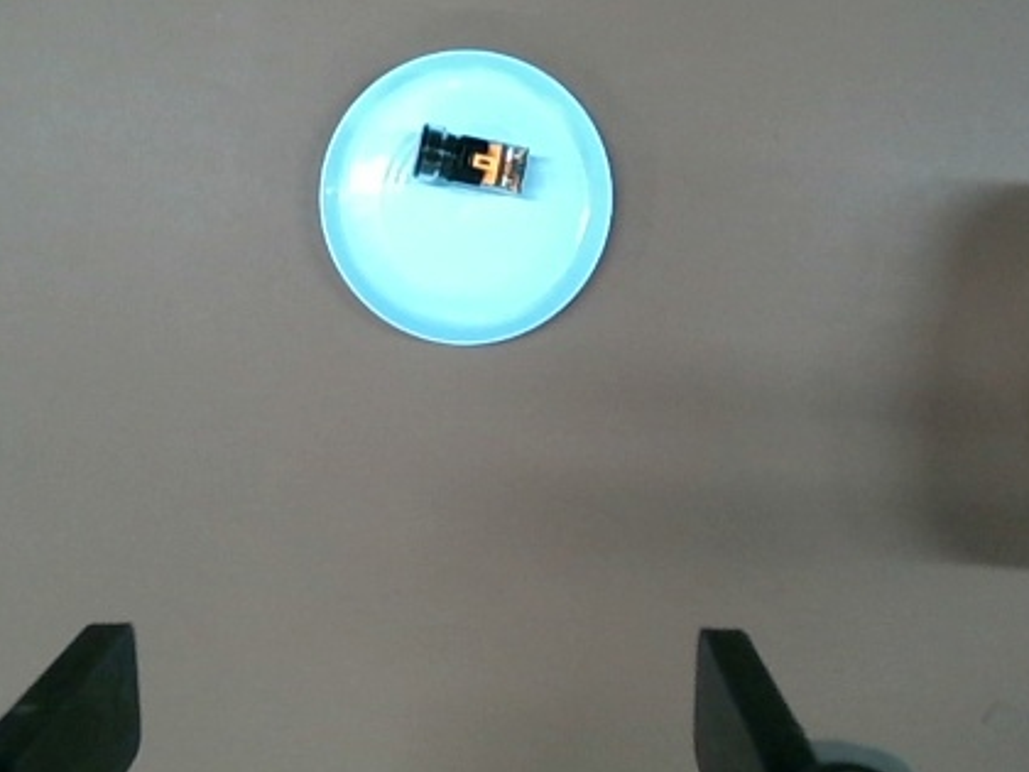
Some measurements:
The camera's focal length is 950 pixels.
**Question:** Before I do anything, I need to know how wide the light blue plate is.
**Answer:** 18.5 centimeters

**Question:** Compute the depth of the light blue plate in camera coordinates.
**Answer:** 61.7 centimeters

